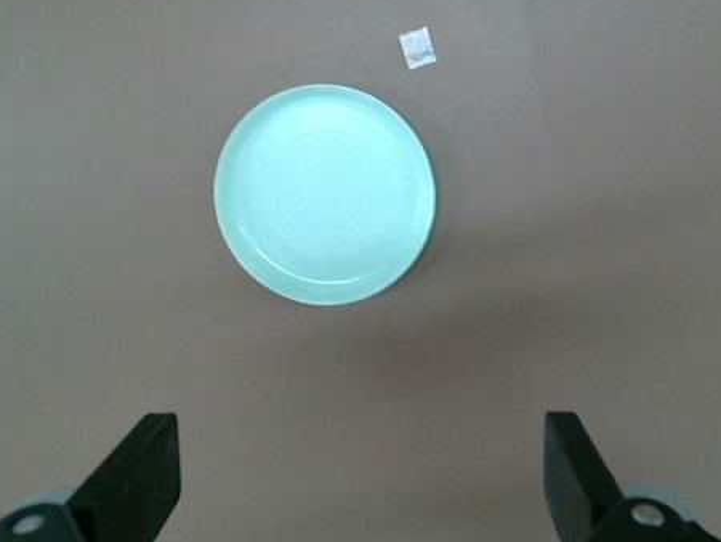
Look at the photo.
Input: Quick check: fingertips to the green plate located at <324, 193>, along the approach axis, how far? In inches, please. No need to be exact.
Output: Looks like 15 inches.
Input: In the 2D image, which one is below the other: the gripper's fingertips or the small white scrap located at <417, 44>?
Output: The gripper's fingertips appear below the small white scrap located at <417, 44> in the 2D image.
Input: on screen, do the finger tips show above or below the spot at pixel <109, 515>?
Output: In the shot, the finger tips are above the spot at pixel <109, 515>.
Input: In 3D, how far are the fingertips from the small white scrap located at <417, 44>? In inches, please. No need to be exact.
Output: About 16 inches from the small white scrap located at <417, 44>.
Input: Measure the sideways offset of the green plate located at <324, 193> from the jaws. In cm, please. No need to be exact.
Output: 6 centimeters left or so.
